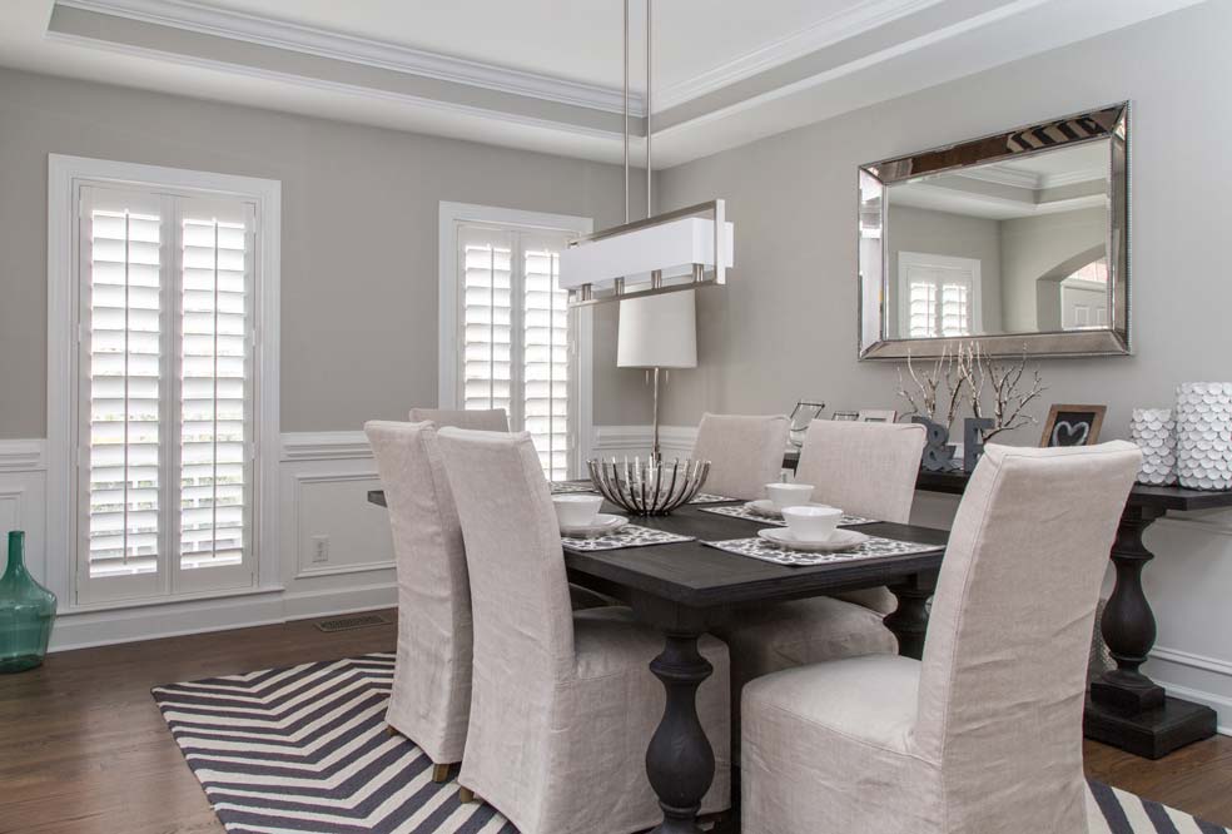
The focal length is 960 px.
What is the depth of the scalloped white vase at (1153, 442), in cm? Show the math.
Opposite edges: (1152, 408), (1157, 485)
True span: about 24.4 cm
Span in pixels = sqrt((1157 - 1152)^2 + (485 - 408)^2) = 77 px
Depth = focal length * true span / span in pixels = 960 * 24.4 / 77 = 304.2 cm
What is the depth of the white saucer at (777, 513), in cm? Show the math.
Opposite edges: (745, 503), (826, 509)
True span: about 24.8 cm
Span in pixels = sqrt((826 - 745)^2 + (509 - 503)^2) = 81 px
Depth = focal length * true span / span in pixels = 960 * 24.8 / 81 = 293.9 cm
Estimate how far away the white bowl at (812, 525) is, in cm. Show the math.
Opposite edges: (781, 513), (843, 513)
True span: about 14.4 cm
Span in pixels = 843 - 781 = 62 px
Depth = focal length * true span / span in pixels = 960 * 14.4 / 62 = 223.0 cm
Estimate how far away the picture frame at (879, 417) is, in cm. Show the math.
Opposite edges: (857, 414), (896, 417)
True span: about 16.6 cm
Span in pixels = sqrt((896 - 857)^2 + (417 - 414)^2) = 39 px
Depth = focal length * true span / span in pixels = 960 * 16.6 / 39 = 408.6 cm
